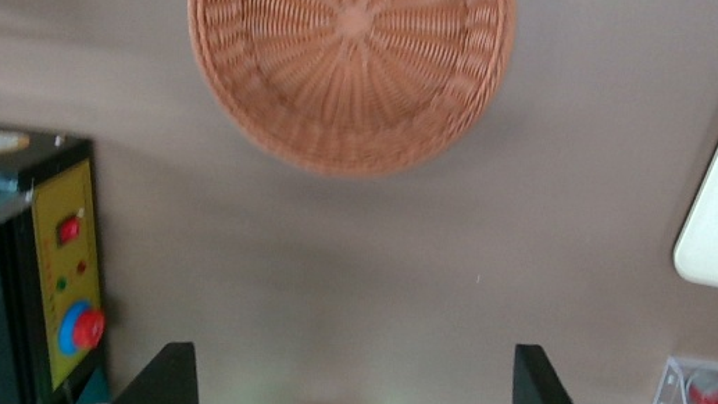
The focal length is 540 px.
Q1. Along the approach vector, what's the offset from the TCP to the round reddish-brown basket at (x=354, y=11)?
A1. about 388 mm

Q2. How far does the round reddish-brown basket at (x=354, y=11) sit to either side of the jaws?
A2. 29 mm to the left

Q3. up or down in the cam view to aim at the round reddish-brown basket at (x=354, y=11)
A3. up

